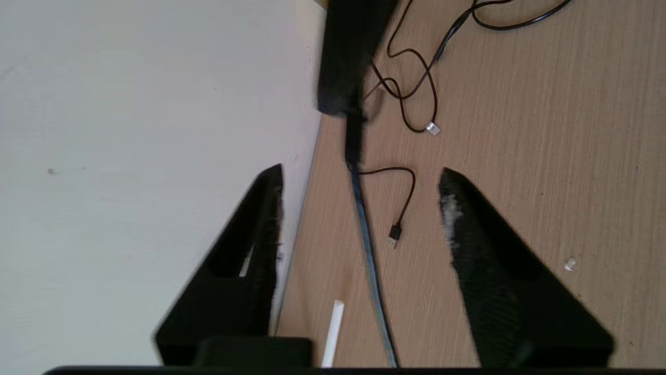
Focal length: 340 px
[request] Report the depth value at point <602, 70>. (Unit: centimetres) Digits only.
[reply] 32.2
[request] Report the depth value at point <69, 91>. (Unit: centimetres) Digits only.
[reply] 35.8
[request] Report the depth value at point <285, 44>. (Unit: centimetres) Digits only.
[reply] 53.9
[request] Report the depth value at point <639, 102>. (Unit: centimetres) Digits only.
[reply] 29.8
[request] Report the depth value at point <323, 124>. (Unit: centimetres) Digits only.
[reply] 58.9
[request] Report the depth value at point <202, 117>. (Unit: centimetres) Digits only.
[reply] 45.5
